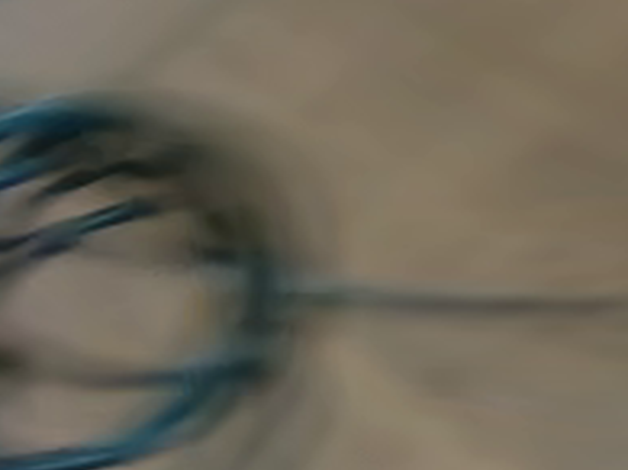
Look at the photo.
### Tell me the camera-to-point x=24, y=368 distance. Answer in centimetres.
82.8cm.

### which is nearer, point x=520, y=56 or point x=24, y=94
Point x=520, y=56.

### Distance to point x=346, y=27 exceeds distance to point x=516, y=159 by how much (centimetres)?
19.6cm.

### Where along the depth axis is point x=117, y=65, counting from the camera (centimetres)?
101.8cm.

